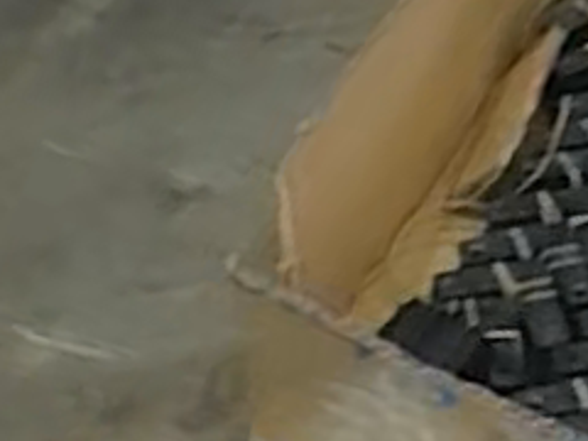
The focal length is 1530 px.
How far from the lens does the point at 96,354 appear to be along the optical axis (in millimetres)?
1751

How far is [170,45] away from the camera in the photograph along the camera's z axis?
6.826 feet

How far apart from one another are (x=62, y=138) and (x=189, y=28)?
24.9cm

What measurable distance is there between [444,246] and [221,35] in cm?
141.1

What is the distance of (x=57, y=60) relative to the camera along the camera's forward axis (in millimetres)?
2087

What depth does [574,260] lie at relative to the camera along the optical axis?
2.071 ft

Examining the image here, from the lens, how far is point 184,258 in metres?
1.851

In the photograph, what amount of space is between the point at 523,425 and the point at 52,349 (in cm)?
127.1

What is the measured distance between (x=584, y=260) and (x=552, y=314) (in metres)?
0.030

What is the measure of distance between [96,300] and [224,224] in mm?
176

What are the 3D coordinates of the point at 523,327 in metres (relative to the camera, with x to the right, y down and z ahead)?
(0.093, 0.043, 0.614)

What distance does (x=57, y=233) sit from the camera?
6.295ft

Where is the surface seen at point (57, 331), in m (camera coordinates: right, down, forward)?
(-0.266, 0.127, 1.792)

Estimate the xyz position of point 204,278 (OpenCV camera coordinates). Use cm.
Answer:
(-10.1, 6.6, 179.3)

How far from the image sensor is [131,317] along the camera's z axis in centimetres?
178.8

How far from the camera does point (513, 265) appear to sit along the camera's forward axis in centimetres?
63.7

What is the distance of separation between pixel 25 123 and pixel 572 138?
4.657 ft

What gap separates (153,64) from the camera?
2.048m
